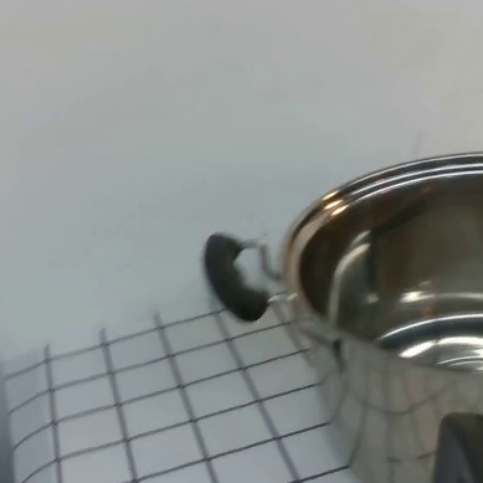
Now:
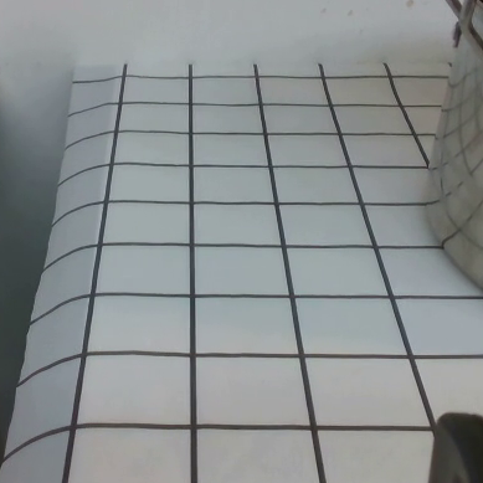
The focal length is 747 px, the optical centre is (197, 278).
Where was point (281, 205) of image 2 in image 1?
[211, 460]
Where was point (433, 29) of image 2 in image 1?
hidden
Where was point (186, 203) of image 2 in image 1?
[131, 482]
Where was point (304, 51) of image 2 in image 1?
[194, 290]
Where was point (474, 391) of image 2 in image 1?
out of view
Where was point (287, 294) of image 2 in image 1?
out of view
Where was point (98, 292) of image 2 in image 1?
out of view
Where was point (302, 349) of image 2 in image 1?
out of view
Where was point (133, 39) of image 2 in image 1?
[47, 323]
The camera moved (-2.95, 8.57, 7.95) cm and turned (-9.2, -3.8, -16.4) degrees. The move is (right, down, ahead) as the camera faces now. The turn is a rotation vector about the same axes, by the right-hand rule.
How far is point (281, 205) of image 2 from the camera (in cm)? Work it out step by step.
Same point in image 1: (211, 460)
Lens distortion: small
Corrected for the turn = (211, 460) rotated by (9.2, 3.8, 16.4) degrees = (225, 342)
Parallax in y = 342 - 205 = 137 px
Pixels from centre = 342 - 278 = 64 px
Depth = (focal length * move down - pixels from centre * move ahead) / parallax = (747 * 8.57 - 64 * 7.95) / 137 = (6401.79 - 508.8) / 137 = 5892.99 / 137 = 43.0 cm
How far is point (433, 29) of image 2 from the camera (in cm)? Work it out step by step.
Same point in image 1: hidden, so can't triangulate
Depth by eye: about 56.9 cm
